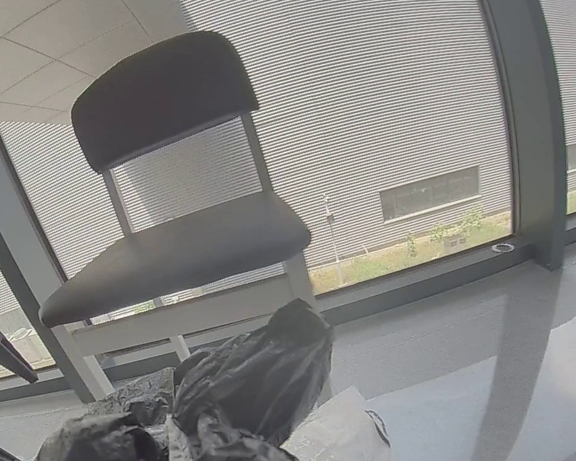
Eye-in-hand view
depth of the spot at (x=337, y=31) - 32 inches
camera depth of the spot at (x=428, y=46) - 34 inches
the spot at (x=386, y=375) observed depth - 27 inches
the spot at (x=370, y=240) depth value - 38 inches
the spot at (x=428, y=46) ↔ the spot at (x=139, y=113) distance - 31 inches
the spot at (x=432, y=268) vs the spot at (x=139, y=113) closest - the spot at (x=139, y=113)
